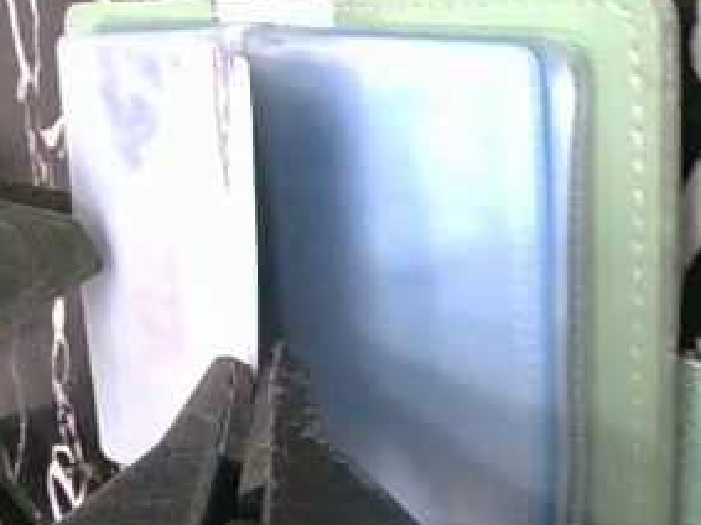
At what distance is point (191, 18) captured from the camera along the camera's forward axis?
0.603 ft

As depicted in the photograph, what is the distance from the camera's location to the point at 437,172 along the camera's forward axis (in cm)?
13.7

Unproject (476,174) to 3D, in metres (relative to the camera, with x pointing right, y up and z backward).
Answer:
(0.015, 0.011, -0.132)

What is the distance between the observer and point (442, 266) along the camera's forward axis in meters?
0.140

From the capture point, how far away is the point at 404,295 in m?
0.147

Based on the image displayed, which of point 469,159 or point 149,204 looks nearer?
point 469,159

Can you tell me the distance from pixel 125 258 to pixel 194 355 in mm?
27

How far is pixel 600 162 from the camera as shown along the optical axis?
122 millimetres

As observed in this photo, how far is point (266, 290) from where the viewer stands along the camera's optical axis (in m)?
0.174

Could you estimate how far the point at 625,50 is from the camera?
116 mm

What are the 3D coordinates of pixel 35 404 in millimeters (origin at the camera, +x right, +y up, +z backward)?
(-95, -43, -319)

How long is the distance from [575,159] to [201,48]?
77 millimetres

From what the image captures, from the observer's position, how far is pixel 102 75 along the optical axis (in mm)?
202

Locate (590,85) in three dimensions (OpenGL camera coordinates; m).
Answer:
(0.027, 0.020, -0.121)

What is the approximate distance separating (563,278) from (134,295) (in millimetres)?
109

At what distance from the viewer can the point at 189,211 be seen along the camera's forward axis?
18.9 centimetres

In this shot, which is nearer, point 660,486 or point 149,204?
point 660,486

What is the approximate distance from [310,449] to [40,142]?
0.194m

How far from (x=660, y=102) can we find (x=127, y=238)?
12.1 cm

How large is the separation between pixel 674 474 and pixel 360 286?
5.2 cm
